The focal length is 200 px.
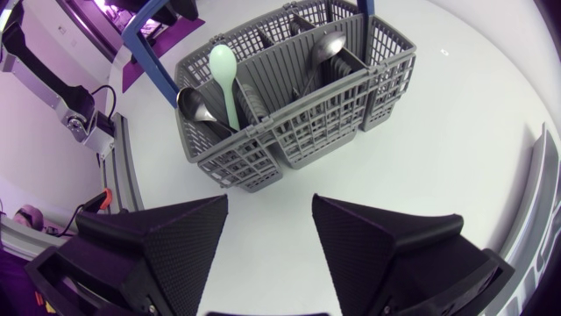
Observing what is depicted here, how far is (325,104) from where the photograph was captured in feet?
0.526

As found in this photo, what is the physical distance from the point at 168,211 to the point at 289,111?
0.357ft

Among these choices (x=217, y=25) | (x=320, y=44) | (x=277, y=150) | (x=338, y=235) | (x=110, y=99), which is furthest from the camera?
(x=110, y=99)

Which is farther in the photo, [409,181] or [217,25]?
[217,25]

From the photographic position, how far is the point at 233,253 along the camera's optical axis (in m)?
0.214

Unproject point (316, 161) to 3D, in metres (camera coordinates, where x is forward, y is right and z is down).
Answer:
(0.236, 0.053, 0.016)

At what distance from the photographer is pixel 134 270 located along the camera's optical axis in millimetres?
33

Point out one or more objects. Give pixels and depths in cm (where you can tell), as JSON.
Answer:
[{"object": "metal spoon", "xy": [194, 104], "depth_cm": 17.2}, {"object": "pale green spoon", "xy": [223, 71]}]

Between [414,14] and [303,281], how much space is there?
1.907 ft

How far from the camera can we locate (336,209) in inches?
3.41

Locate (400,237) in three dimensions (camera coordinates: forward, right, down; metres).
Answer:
(0.043, 0.035, 0.025)

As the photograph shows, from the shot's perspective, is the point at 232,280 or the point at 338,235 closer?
the point at 338,235

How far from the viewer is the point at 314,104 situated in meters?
0.148

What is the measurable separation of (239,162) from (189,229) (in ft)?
0.358

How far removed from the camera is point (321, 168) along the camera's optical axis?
9.10 inches

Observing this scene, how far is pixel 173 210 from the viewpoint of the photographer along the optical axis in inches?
2.78

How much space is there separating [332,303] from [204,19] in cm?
75.3

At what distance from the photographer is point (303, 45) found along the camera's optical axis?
0.624 ft
